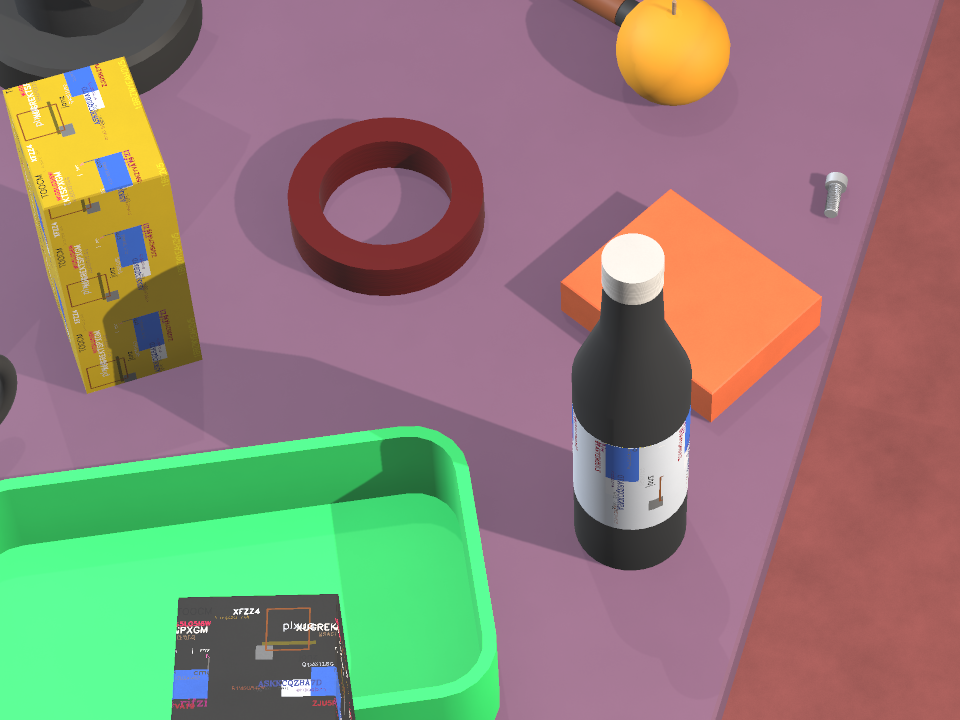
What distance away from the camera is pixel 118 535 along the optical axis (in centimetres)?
164.4

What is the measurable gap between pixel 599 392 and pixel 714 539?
0.531ft

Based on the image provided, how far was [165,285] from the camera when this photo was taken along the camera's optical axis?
165.1cm

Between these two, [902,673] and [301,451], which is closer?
[301,451]

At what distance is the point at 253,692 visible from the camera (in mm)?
1353

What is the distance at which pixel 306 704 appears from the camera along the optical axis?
1349mm

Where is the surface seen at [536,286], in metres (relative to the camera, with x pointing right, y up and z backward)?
(0.032, 0.042, -1.736)

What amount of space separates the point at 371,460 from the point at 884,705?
2.968ft

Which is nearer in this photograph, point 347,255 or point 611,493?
point 611,493

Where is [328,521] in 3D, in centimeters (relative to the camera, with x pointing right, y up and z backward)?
(-8.1, -8.7, -164.5)

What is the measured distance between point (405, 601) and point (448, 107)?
344mm

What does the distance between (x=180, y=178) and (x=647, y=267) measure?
0.430m

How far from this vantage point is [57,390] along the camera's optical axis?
170.5 cm

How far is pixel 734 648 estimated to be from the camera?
159.4cm

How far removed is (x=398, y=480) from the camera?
1.642 m

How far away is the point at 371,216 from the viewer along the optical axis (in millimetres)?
1770

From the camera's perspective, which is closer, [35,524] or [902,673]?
[35,524]

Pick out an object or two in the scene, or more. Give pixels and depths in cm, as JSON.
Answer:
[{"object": "bottle", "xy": [631, 416], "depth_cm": 151.0}, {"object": "bolt", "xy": [834, 192], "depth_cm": 175.6}]
